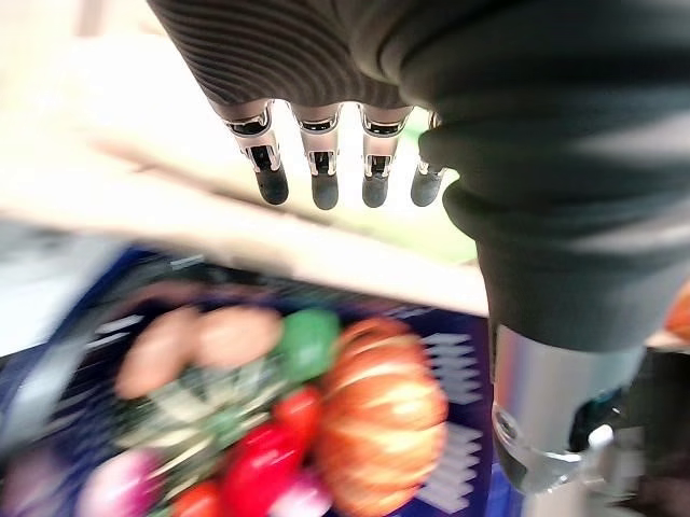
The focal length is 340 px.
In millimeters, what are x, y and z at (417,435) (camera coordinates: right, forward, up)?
(71, 366, -171)

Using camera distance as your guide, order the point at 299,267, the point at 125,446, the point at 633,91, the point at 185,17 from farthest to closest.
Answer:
the point at 125,446
the point at 299,267
the point at 185,17
the point at 633,91

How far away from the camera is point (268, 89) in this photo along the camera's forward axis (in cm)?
8.3

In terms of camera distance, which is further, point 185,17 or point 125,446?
point 125,446

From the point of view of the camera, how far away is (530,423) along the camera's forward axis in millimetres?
68

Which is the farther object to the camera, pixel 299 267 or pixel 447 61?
pixel 299 267

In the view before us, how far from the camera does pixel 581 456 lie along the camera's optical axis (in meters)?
0.07

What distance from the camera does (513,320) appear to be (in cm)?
6.2

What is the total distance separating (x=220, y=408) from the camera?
1.283ft

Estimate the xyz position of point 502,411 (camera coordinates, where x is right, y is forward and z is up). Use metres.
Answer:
(0.032, 0.073, -0.029)

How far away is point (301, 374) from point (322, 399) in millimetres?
38

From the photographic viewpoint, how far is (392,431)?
1.188 feet

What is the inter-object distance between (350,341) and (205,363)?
165 mm

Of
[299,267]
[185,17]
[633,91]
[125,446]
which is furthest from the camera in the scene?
[125,446]

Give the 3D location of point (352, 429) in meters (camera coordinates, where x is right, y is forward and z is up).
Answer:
(0.000, 0.360, -0.161)

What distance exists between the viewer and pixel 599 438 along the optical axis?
2.49 inches

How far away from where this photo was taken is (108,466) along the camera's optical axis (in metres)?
0.33

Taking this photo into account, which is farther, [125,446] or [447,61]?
[125,446]

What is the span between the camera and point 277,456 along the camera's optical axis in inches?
14.59

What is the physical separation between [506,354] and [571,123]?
4.3 centimetres

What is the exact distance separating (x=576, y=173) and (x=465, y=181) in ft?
0.06

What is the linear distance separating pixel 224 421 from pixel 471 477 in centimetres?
29.3

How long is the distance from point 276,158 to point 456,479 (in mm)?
425
